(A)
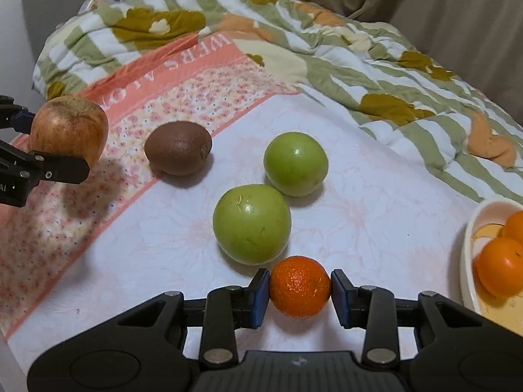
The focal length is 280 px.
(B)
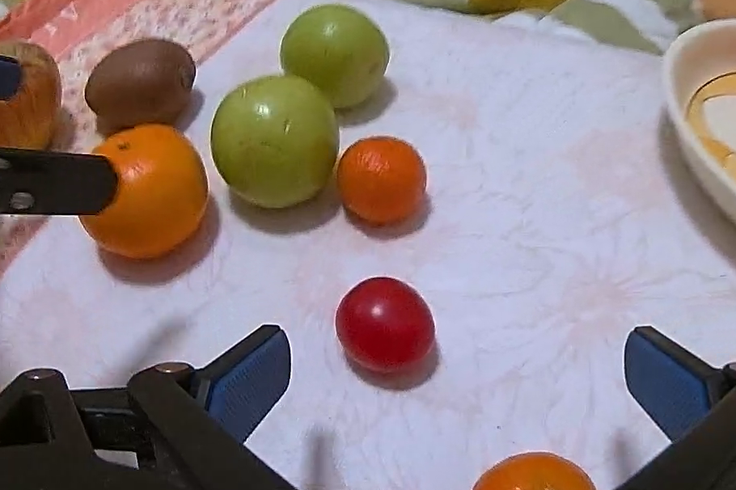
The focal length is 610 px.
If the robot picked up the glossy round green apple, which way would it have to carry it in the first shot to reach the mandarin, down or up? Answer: down
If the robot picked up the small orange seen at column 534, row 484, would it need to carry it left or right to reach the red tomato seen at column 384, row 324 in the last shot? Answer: left
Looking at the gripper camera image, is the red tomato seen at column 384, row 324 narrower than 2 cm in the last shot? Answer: No
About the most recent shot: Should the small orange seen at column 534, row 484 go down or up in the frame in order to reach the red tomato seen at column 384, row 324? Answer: up
